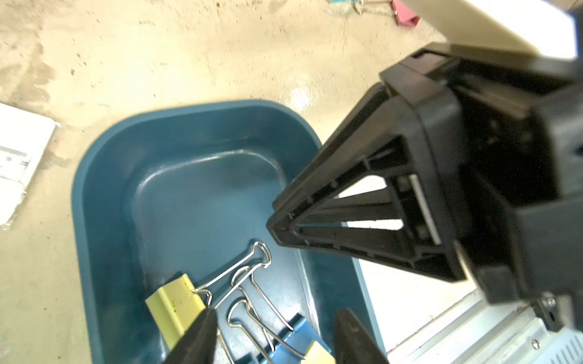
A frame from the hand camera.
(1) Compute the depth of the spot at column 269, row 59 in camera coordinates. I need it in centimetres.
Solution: About 26.0 centimetres
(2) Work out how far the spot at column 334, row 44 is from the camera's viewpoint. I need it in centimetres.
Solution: About 29.3 centimetres
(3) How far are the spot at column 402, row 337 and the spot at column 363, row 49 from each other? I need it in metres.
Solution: About 0.307 metres
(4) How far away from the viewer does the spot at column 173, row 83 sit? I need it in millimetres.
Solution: About 221 millimetres
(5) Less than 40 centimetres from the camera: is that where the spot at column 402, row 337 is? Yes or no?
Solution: Yes
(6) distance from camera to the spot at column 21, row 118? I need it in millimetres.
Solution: About 171 millimetres
